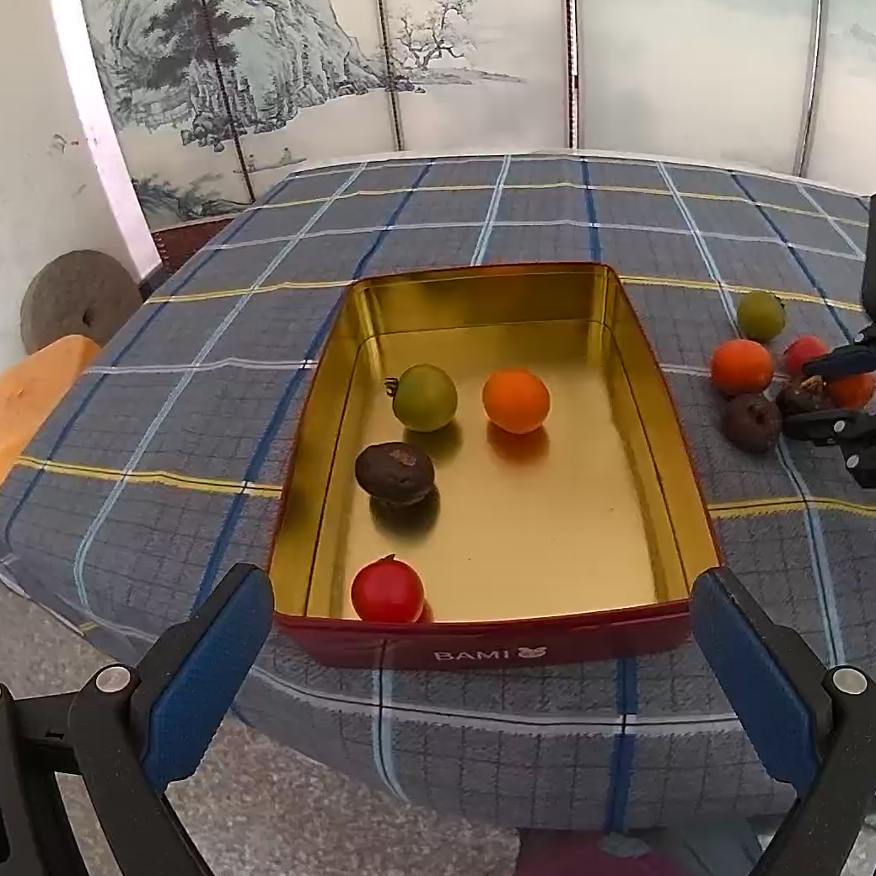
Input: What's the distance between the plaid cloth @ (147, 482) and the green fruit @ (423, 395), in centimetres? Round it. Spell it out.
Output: Nineteen centimetres
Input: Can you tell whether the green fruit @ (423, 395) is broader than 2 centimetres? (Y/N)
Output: Y
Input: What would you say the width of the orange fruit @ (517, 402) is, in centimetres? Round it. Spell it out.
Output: Four centimetres
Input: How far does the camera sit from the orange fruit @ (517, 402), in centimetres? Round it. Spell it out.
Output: Twenty-seven centimetres
